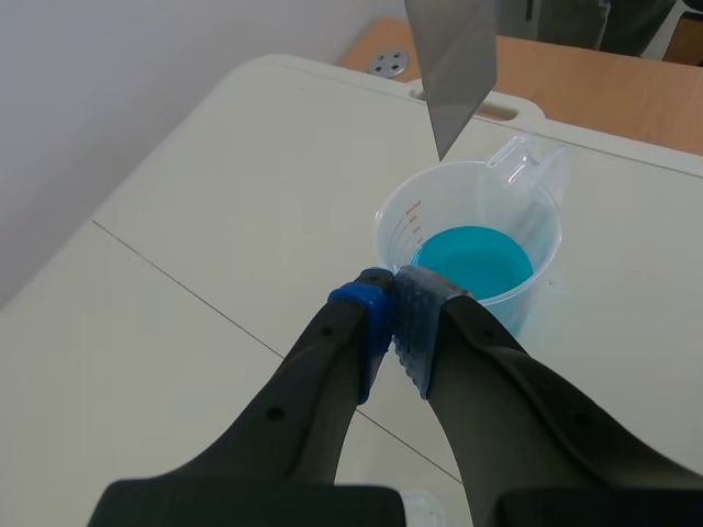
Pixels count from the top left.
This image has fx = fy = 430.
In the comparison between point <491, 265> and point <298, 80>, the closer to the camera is point <491, 265>.
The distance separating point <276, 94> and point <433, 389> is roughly 42.7 cm.
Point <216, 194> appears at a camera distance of 40.6 cm.
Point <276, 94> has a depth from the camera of 45.3 cm.
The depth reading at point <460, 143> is 35.7 cm.
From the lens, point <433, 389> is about 9.6 cm away.
